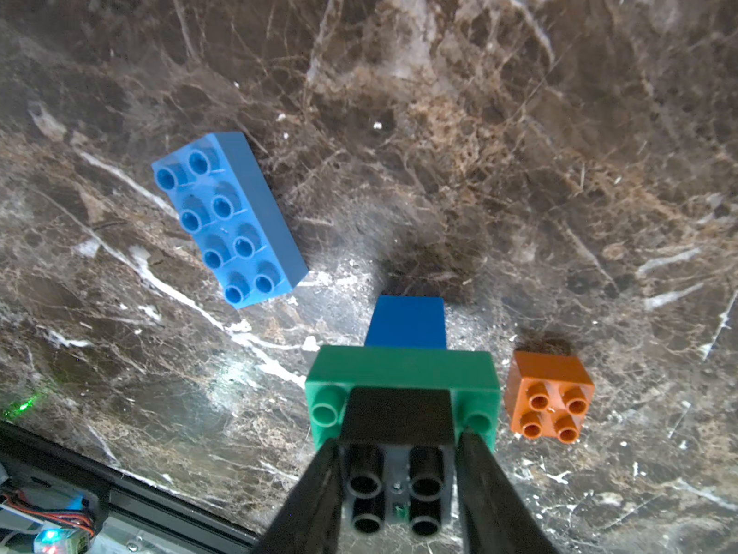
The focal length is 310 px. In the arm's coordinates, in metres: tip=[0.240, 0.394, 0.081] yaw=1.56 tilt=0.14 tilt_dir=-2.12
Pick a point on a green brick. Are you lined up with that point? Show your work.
Green brick: at (346, 368)
Spot straight below the gripper: (405, 452)
Gap right in the image ≈ -0.023 m
Gap up in the image ≈ 0.015 m
Image right, in the arm's axes = (cos(yaw), sin(yaw)) = (cos(1.56), sin(1.56)) = (0.011, 1.000)
Image up, in the arm's axes = (-sin(yaw), cos(yaw)) = (-1.000, 0.011)
Move = gap right * image right + gap up * image up = -0.023 * (0.011, 1.000) + 0.015 * (-1.000, 0.011) = (-0.015, -0.023) m
Target = tip + move = (0.240, 0.394) + (-0.015, -0.023) = (0.225, 0.371) m
Length of the move = sqrt((-0.015)^2 + (-0.023)^2) = 0.027 m
Lined up (within 0.02 m)? 0.027 >= 0.02, so no
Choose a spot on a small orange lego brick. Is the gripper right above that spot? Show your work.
Small orange lego brick: at (549, 391)
Spot straight below the gripper: (405, 452)
Gap right in the image ≈ 0.059 m
Gap up in the image ≈ -0.015 m (measured in the arm's xy plane; from this camera angle, the point appears above the landing spot)
Image right, in the arm's axes = (cos(yaw), sin(yaw)) = (cos(1.56), sin(1.56)) = (0.011, 1.000)
Image up, in the arm's axes = (-sin(yaw), cos(yaw)) = (-1.000, 0.011)
Move = gap right * image right + gap up * image up = 0.059 * (0.011, 1.000) + (-0.015) * (-1.000, 0.011) = (0.016, 0.059) m
Target = tip + move = (0.240, 0.394) + (0.016, 0.059) = (0.256, 0.453) m
Length of the move = sqrt(0.016^2 + 0.059^2) = 0.061 m
Lined up (within 0.02 m)? 0.061 >= 0.02, so no
